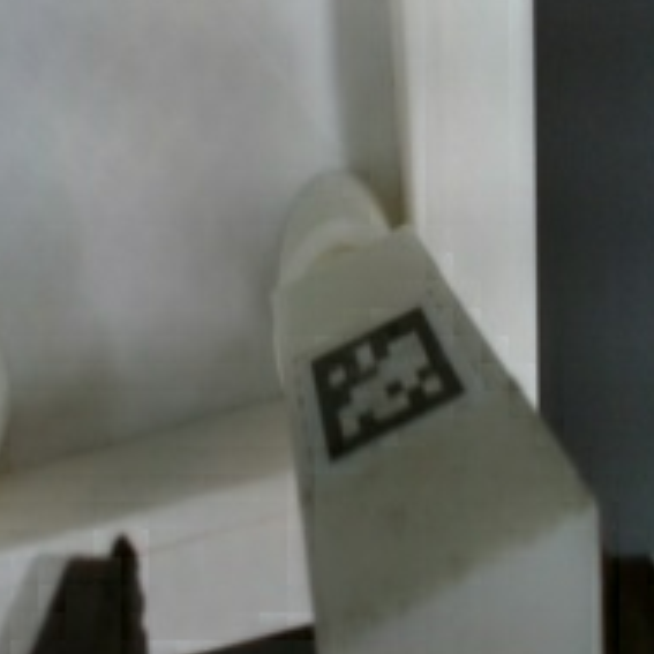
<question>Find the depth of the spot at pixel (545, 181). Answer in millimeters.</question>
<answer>Seen from the camera, the spot at pixel (545, 181) lies at a depth of 155 millimeters.</answer>
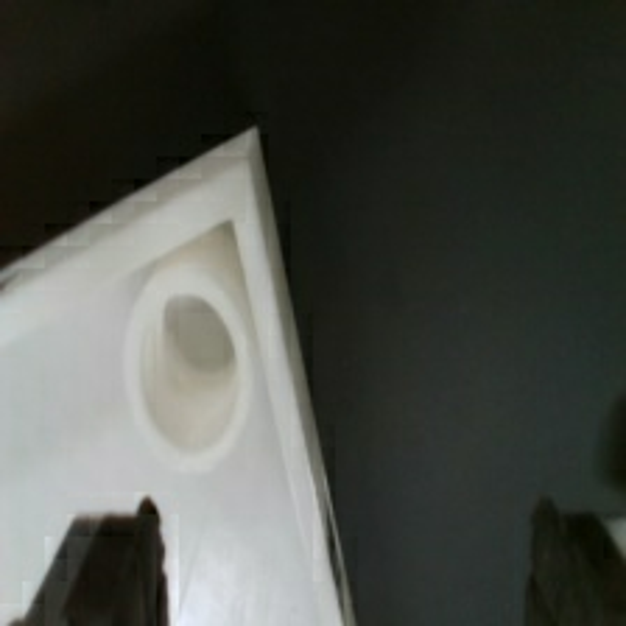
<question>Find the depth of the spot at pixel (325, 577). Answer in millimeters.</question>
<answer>Seen from the camera, the spot at pixel (325, 577) lies at a depth of 131 millimeters.</answer>
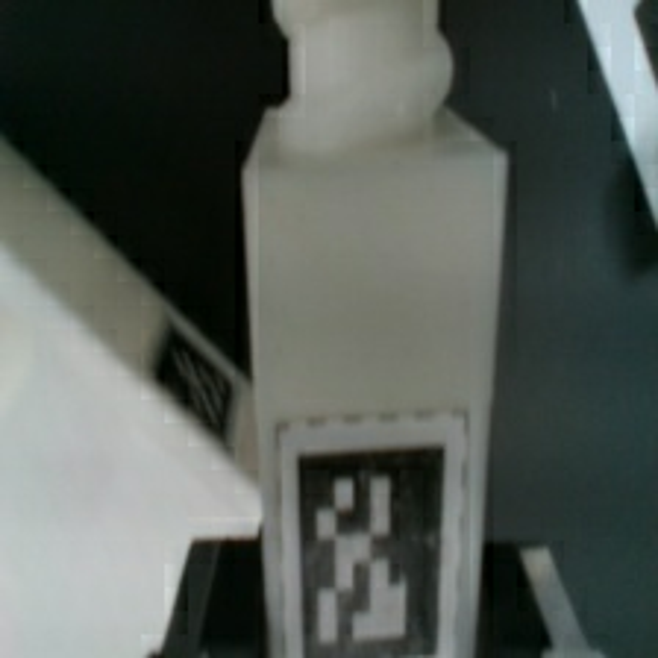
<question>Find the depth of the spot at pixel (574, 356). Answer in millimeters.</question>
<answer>Seen from the camera, the spot at pixel (574, 356) lies at a depth of 166 millimeters.</answer>
